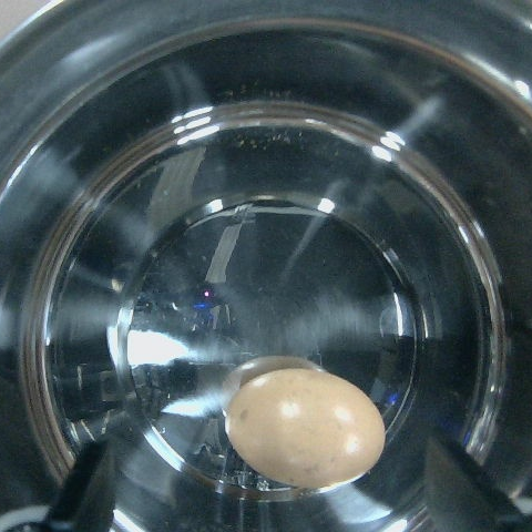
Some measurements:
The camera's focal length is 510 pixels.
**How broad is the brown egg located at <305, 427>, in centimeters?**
4.3 centimeters

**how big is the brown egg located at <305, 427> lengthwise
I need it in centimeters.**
6.0 centimeters

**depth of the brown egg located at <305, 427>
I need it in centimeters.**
18.3 centimeters

